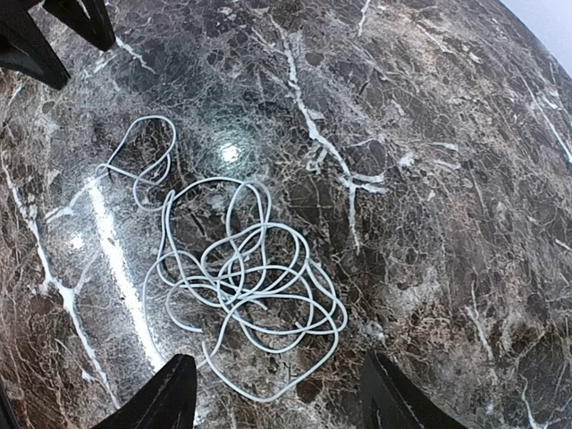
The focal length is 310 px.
The camera depth at pixel column 66, row 132 is 21.9 cm.
The camera depth at pixel column 242, row 187 is 20.2 cm.
The camera depth at pixel column 444, row 110 is 22.0 cm.
The camera depth at pixel column 391, row 215 is 19.6 cm.
The camera depth at pixel column 82, row 16 is 15.2 cm.
The camera depth at pixel column 406, row 263 is 18.7 cm.
